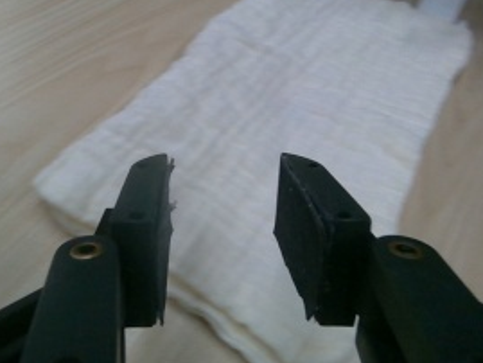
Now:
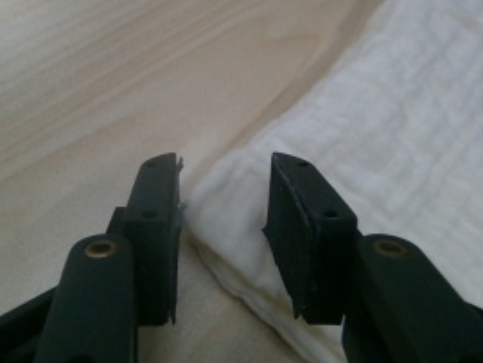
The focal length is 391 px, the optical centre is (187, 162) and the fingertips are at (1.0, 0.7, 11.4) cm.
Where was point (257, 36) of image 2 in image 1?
[97, 70]
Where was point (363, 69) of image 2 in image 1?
[166, 78]
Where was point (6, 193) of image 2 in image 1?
out of view
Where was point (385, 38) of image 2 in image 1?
[187, 58]
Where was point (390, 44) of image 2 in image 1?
[189, 61]
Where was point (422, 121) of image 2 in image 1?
[211, 108]
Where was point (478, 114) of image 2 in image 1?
[257, 103]
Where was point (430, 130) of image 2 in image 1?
[216, 113]
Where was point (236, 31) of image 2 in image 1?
[80, 67]
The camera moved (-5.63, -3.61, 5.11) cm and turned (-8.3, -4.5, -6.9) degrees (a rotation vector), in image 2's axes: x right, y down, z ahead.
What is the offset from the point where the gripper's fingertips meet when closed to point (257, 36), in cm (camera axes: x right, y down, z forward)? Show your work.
In image 1: (97, 70)
Lens distortion: small
Corrected for the turn = (97, 70) rotated by (8.3, 4.5, 6.9) degrees = (141, 1)
Disparity in x = 141 - 257 = -116 px
Pixels from centre = 141 - 187 = -46 px
Depth = (focal length * move right - pixels from centre * move ahead) / disparity = (391 * (-5.63) - (-46) * 5.11) / (-116) = (-2201.33 - (-235.06)) / (-116) = -1966.27 / (-116) = 17.0 cm
Right of the camera = (x - centre x) * depth / focal length = (257 - 187) * 17.0 / 391 = 3.0 cm
Down from the camera = (y - centre y) * depth / focal length = (36 - 162) * 17.0 / 391 = -5.5 cm
From the fingertips = (right, down, depth) - fingertips = (3.0, -5.5, 17.0) - (1.0, 0.7, 11.4) = (2.0, -6.2, 5.6) cm
Between the fingers? no
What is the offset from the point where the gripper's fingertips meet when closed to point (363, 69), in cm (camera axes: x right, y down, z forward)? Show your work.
In image 1: (166, 78)
Lens distortion: small
Corrected for the turn = (166, 78) rotated by (8.3, 4.5, 6.9) degrees = (211, 16)
Disparity in x = 211 - 363 = -152 px
Pixels from centre = 211 - 187 = 24 px
Depth = (focal length * move right - pixels from centre * move ahead) / disparity = (391 * (-5.63) - 24 * 5.11) / (-152) = (-2201.33 - 122.64) / (-152) = -2323.97 / (-152) = 15.3 cm
Right of the camera = (x - centre x) * depth / focal length = (363 - 187) * 15.3 / 391 = 6.9 cm
Down from the camera = (y - centre y) * depth / focal length = (69 - 162) * 15.3 / 391 = -3.6 cm
From the fingertips = (right, down, depth) - fingertips = (6.9, -3.6, 15.3) - (1.0, 0.7, 11.4) = (5.9, -4.3, 3.9) cm
Between the fingers? no
